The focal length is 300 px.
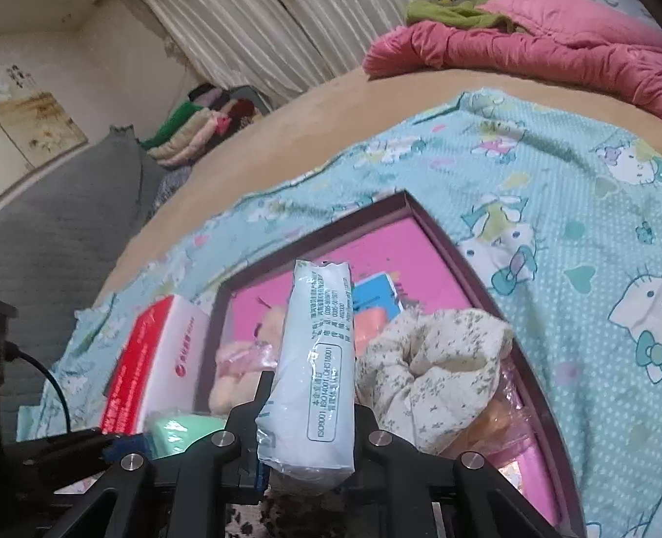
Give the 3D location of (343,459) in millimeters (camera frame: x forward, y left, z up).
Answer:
(62, -4, -46)

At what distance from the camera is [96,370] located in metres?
0.442

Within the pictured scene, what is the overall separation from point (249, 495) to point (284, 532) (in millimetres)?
56

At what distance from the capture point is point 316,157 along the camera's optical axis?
22.34 inches

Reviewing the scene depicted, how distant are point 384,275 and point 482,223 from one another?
10.0cm

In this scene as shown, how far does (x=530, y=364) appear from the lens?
0.119 m

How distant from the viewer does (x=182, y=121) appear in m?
1.599

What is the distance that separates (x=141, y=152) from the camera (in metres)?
1.506

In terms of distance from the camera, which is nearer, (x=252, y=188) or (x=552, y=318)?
(x=552, y=318)

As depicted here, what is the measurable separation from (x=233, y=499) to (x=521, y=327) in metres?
0.185

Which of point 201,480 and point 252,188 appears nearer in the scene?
point 201,480

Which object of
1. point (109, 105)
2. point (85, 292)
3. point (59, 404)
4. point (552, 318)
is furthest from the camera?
point (109, 105)

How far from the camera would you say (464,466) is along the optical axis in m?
0.061

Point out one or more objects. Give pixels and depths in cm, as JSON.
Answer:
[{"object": "tissue pack", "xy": [316, 369], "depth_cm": 7.8}]

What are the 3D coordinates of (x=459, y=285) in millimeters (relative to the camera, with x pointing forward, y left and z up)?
(210, -96, -10)

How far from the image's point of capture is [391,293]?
23.6cm

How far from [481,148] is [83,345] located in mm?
869

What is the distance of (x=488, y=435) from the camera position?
10.1 cm
